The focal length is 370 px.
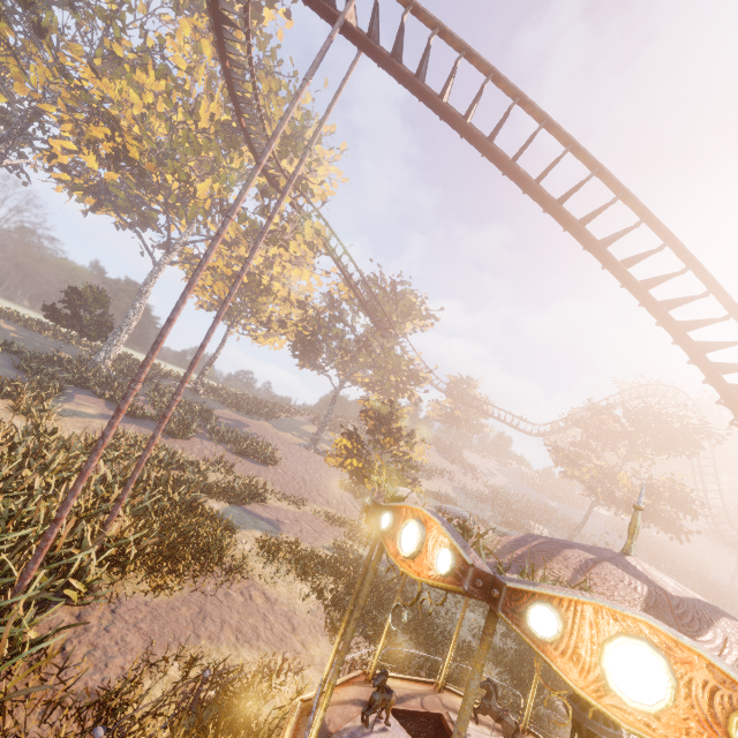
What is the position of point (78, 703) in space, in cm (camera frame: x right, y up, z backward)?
(-444, -513, -565)

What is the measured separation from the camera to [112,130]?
84.2 feet

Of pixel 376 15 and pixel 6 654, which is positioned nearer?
pixel 6 654

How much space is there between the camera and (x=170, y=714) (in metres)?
6.25

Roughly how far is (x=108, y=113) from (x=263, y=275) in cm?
1831

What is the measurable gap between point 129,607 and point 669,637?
928 centimetres

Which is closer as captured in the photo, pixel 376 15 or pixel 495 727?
pixel 495 727

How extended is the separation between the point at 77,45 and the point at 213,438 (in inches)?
1143

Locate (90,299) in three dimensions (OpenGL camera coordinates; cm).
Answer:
(-2246, 563, -2977)

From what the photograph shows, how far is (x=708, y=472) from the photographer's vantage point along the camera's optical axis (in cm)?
5647

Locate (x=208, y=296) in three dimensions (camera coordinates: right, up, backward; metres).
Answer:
(-16.59, 7.43, -38.06)

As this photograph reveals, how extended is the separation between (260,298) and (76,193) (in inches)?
681

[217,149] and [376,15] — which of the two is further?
[217,149]

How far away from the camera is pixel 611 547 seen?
4103 centimetres

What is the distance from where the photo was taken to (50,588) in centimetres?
692

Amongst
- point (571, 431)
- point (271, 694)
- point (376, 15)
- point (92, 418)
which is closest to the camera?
point (271, 694)

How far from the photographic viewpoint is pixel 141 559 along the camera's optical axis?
8836 mm

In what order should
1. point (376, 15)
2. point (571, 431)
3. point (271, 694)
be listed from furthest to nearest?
point (571, 431) > point (376, 15) > point (271, 694)

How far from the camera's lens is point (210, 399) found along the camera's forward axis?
3988 centimetres

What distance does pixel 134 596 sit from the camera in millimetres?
7996

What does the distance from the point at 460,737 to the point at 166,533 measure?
10.5m

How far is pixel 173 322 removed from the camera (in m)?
7.37

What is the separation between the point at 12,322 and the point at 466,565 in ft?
150
